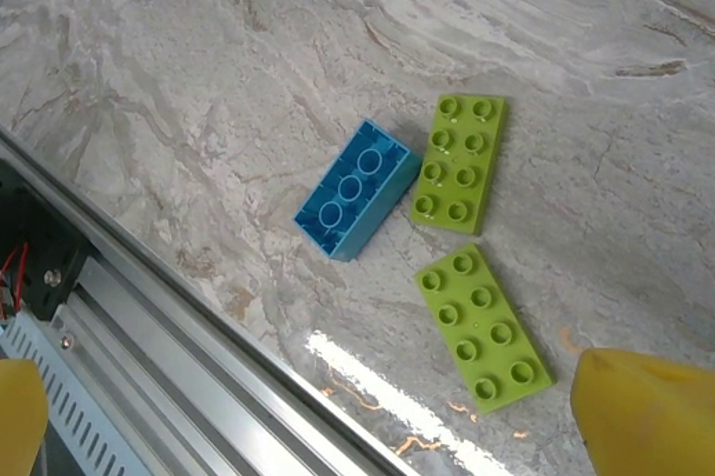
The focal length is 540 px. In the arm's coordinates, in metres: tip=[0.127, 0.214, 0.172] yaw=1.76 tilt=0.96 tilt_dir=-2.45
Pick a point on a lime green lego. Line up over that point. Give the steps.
Lime green lego: at (501, 367)
Where the gripper would land: (525, 375)
Offset right in the picture ~ -0.010 m
Offset up in the picture ~ 0.003 m
Picture right, in the arm's axes = (cos(yaw), sin(yaw)) = (cos(1.76), sin(1.76)) = (-0.188, 0.982)
Picture up, in the arm's axes = (-sin(yaw), cos(yaw)) = (-0.982, -0.188)
Move = offset right * picture right + offset up * picture up = -0.010 * (-0.188, 0.982) + 0.003 * (-0.982, -0.188) = (-0.001, -0.010) m
Goal = tip + move = (0.127, 0.214) + (-0.001, -0.010) = (0.126, 0.204) m
Distance to move = sqrt((-0.001)**2 + (-0.010)**2) = 0.010 m
Lined up to begin with (within 0.02 m)? 0.010 < 0.02, so yes
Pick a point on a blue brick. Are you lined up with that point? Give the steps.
Blue brick: at (370, 175)
Where the gripper would land: (525, 375)
Offset right in the picture ~ -0.056 m
Offset up in the picture ~ 0.090 m
Picture right, in the arm's axes = (cos(yaw), sin(yaw)) = (cos(1.76), sin(1.76)) = (-0.188, 0.982)
Picture up, in the arm's axes = (-sin(yaw), cos(yaw)) = (-0.982, -0.188)
Move = offset right * picture right + offset up * picture up = -0.056 * (-0.188, 0.982) + 0.090 * (-0.982, -0.188) = (-0.078, -0.072) m
Goal = tip + move = (0.127, 0.214) + (-0.078, -0.072) = (0.049, 0.142) m
Distance to move = sqrt((-0.078)**2 + (-0.072)**2) = 0.106 m
Lined up (within 0.02 m)? 0.106 >= 0.02, so no
